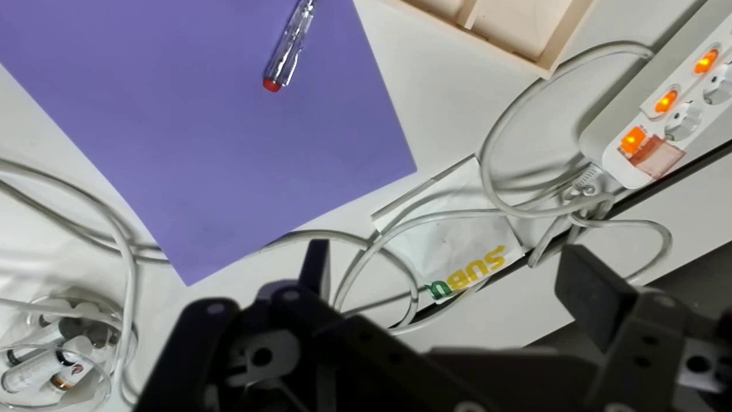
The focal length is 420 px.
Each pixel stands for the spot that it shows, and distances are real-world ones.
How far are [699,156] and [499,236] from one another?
25.5cm

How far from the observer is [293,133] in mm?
382

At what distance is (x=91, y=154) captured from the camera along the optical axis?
0.361m

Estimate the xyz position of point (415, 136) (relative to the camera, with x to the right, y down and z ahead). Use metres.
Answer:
(0.048, -0.066, 0.405)

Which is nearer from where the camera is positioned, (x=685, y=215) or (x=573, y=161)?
(x=573, y=161)

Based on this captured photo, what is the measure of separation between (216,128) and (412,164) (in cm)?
18.5

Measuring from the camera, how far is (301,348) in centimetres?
10.5

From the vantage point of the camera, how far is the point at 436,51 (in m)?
0.365

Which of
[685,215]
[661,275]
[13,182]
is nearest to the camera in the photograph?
[13,182]

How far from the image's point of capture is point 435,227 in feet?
1.486

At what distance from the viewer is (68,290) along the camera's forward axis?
429 millimetres

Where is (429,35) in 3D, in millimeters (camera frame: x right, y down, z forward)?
(53, -144, 357)

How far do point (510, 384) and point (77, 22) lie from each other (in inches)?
14.52

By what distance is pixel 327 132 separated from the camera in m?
0.387

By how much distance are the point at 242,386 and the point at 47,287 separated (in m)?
0.422

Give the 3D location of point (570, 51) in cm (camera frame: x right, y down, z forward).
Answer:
(18.6, -14.0, 38.6)

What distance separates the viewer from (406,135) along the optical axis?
40.3 cm

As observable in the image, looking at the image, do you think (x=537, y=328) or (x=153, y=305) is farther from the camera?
(x=537, y=328)

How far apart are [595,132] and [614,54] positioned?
2.84 inches

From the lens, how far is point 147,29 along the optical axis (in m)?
0.319

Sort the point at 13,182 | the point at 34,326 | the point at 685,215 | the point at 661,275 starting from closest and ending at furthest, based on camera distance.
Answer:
the point at 13,182 → the point at 34,326 → the point at 685,215 → the point at 661,275

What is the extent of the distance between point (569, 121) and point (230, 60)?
0.325 metres

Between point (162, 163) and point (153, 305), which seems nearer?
point (162, 163)
